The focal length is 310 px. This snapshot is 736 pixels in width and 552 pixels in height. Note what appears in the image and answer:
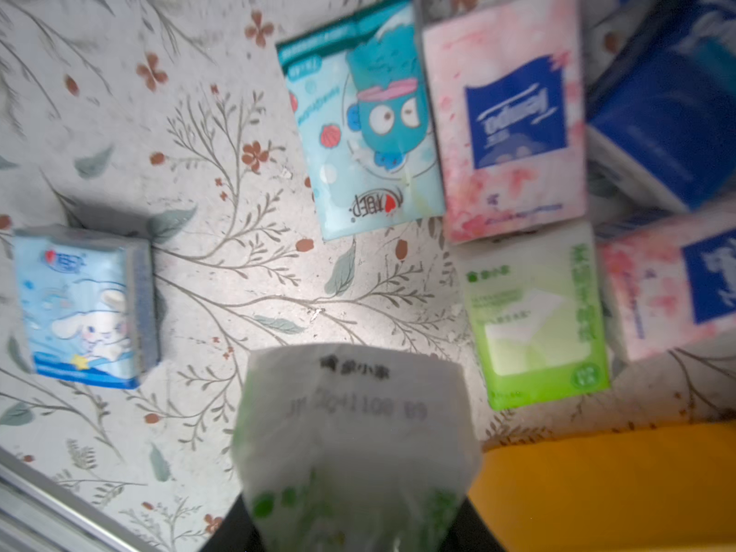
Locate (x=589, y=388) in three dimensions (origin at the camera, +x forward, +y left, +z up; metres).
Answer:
(0.144, -0.099, -0.047)

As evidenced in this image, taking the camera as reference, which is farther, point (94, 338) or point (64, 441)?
point (64, 441)

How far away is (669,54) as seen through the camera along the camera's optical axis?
0.11 metres

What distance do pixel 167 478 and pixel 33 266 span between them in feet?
0.50

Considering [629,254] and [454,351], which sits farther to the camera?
[454,351]

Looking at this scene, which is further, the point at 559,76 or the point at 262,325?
the point at 262,325

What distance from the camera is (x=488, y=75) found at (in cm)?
11.1

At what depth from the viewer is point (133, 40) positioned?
13.9cm

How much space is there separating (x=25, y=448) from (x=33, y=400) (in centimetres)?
4.2

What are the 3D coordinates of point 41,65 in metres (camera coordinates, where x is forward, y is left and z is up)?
(0.143, 0.161, 0.097)

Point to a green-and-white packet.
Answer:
[357, 419]

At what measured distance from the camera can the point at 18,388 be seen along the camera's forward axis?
0.20 metres

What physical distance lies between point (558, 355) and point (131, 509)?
0.963ft

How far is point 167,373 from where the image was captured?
0.19 metres

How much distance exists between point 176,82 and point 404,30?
11.1cm

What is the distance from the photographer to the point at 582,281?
0.424ft

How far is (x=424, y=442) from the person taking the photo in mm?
63

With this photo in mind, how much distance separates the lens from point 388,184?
0.12 metres
